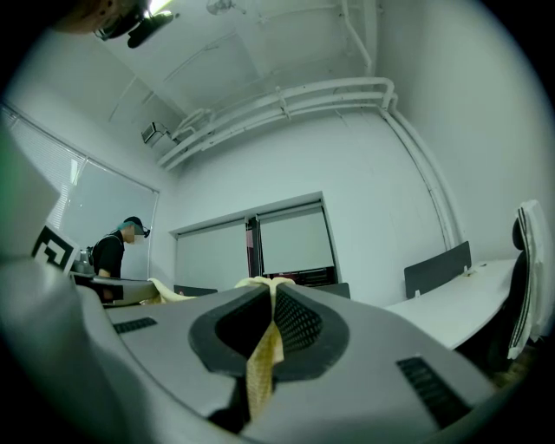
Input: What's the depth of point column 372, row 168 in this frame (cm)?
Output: 101.0 centimetres
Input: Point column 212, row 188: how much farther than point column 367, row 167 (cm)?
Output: 53.7 centimetres
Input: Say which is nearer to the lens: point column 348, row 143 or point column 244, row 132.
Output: point column 348, row 143
